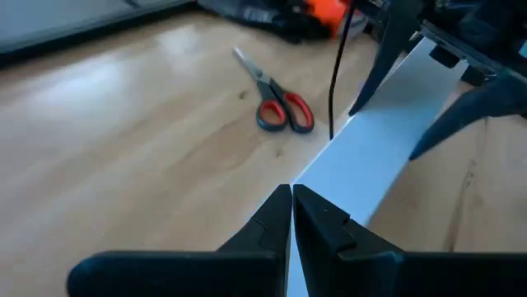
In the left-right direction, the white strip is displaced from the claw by 4.9 cm right.
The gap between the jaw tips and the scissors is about 25.2 cm.
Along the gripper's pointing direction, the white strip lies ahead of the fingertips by 7.0 cm.
